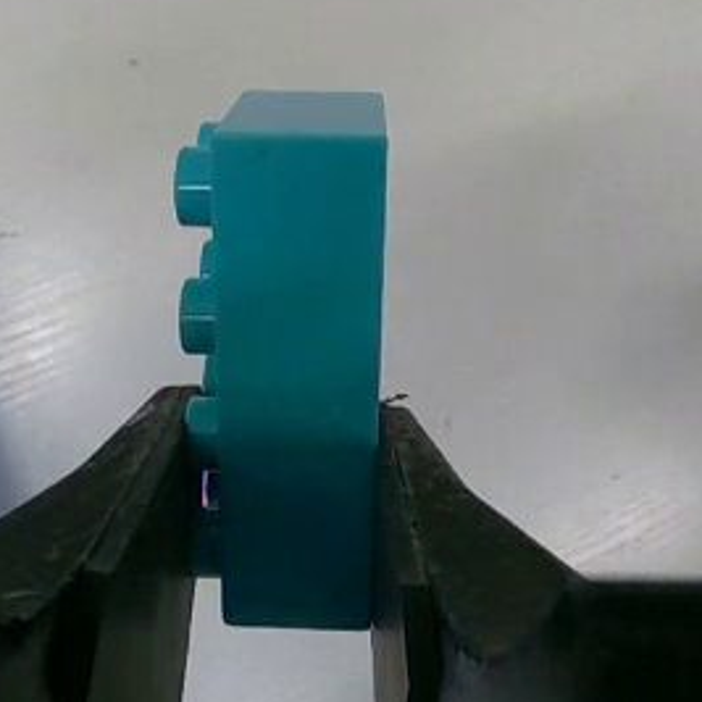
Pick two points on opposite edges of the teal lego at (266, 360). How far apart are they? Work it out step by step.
Actual size ≈ 2.0 cm
Opposite edges: (206, 360), (379, 360)
Size in the image = 379 - 206 = 173 px
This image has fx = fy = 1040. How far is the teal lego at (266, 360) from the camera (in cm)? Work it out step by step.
Distance = focal length · actual size / size in the image = 1040 · 2.0 / 173 = 12.0 cm
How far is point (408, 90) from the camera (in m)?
0.398
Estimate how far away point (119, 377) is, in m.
0.372
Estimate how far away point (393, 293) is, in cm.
39.4
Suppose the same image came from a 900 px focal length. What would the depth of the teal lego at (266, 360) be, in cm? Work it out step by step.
Distance = focal length · actual size / size in the image = 900 · 2.0 / 173 = 10.4 cm
